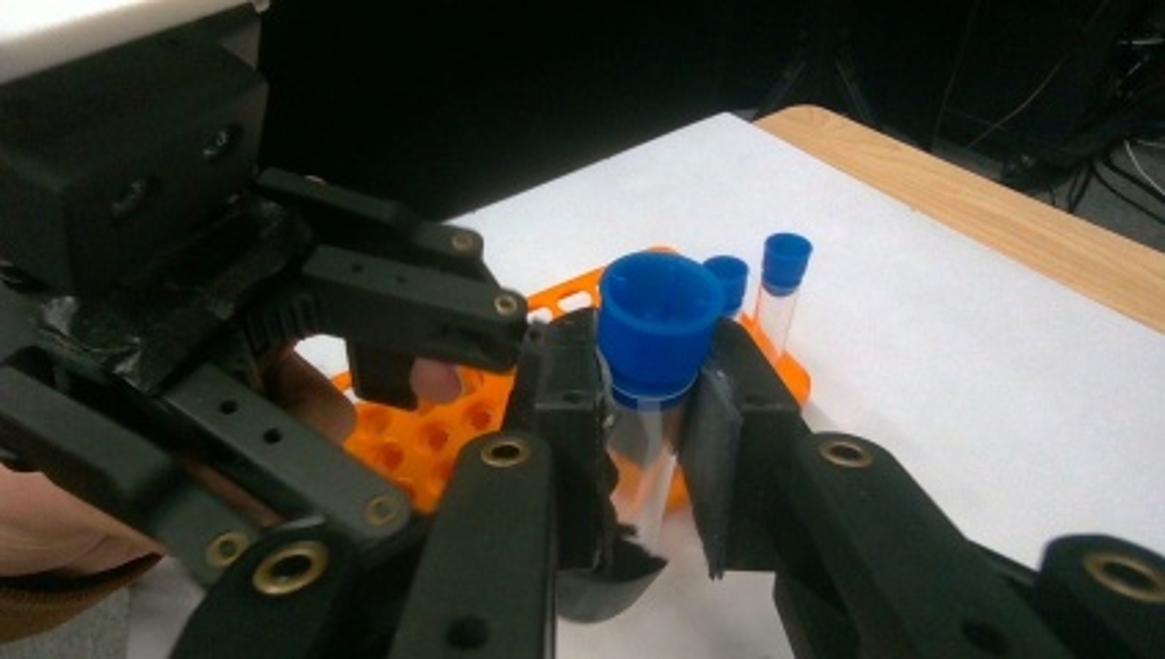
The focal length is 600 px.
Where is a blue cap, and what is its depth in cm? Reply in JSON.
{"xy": [660, 306], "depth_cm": 7.5}
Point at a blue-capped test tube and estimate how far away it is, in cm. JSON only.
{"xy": [787, 245], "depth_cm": 21.2}
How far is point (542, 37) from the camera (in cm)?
102.7
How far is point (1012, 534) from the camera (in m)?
0.243
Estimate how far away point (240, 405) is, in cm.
10.5
